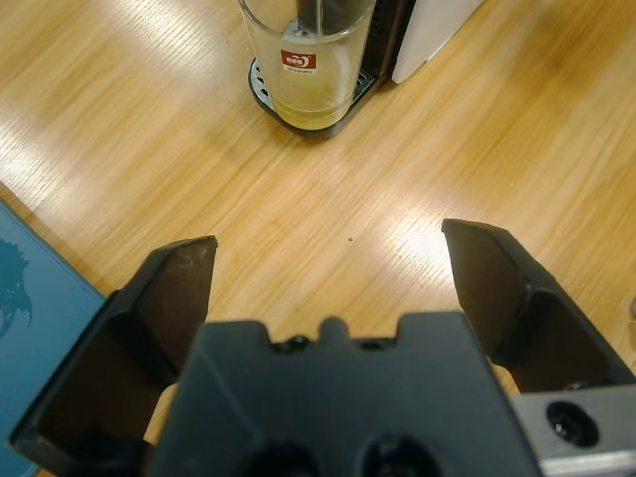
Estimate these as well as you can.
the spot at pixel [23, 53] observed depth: 25 centimetres
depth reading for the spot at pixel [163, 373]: 9 centimetres
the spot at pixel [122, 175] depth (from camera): 24 centimetres
